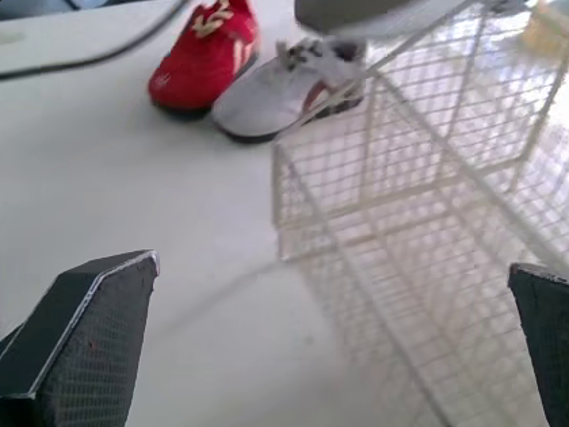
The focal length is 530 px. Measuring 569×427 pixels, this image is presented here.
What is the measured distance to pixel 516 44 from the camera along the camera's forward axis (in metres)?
0.621

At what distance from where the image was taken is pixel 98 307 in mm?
75

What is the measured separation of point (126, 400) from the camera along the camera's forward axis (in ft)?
0.284

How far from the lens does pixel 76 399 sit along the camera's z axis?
2.64 inches

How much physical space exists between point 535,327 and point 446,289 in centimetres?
30.4

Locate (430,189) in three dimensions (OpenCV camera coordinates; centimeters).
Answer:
(12.1, -2.1, 44.1)

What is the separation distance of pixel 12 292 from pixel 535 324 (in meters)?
0.373

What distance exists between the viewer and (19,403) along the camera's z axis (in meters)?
0.057

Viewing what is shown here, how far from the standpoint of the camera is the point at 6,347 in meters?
0.065

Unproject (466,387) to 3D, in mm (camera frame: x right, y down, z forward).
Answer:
(116, 110, 327)

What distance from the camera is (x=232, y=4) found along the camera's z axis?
21.87 inches

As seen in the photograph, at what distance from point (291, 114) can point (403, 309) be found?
210mm

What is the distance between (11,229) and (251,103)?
0.729 feet

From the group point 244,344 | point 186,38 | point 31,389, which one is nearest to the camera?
point 31,389

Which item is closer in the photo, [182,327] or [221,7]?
[182,327]

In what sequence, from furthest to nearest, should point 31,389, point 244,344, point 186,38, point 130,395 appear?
point 186,38
point 244,344
point 130,395
point 31,389

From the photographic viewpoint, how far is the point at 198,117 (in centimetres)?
52.1

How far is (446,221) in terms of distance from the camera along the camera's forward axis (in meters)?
0.427

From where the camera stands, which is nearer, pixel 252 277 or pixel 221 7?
pixel 252 277

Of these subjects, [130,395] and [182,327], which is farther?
[182,327]

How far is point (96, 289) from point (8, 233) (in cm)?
38.9

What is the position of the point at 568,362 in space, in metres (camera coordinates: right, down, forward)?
(0.044, 0.023, 0.078)

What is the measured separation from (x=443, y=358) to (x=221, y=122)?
27.8 cm
